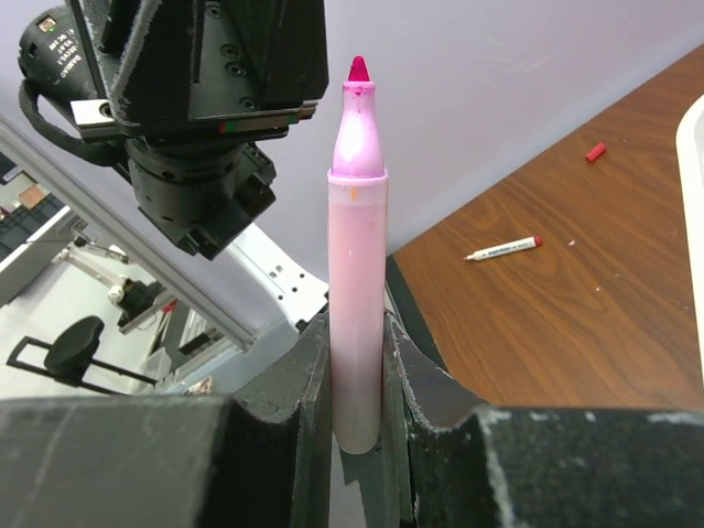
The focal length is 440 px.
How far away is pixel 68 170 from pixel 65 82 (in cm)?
52.3

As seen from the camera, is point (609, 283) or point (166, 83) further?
point (609, 283)

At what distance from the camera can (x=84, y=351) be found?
72.24 inches

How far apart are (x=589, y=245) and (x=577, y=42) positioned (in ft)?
1.183

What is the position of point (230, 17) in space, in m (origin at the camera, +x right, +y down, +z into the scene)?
(-0.042, -0.085, 0.150)

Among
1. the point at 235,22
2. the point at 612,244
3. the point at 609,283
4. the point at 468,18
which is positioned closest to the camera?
the point at 235,22

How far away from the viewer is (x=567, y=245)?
54.7cm

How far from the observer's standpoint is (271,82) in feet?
0.450

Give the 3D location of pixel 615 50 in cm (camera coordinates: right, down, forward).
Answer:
(42.3, -34.4, 68.5)

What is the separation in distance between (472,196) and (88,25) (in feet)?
2.265

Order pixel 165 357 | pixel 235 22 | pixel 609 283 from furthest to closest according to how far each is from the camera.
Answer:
pixel 165 357 → pixel 609 283 → pixel 235 22

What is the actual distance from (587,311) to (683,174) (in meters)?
0.196

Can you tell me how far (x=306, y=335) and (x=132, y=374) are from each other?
255.5 cm

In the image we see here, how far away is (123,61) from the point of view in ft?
0.369

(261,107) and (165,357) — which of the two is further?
(165,357)

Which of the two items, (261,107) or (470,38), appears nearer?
(261,107)

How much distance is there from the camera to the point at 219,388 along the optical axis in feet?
2.578

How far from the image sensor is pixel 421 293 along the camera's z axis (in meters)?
0.654

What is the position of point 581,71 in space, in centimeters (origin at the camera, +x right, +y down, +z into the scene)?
(37.2, -31.3, 69.3)

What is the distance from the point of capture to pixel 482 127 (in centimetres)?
71.9

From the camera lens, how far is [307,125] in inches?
26.78

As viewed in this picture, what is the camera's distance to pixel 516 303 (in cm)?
53.3

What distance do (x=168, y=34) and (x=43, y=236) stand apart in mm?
1002
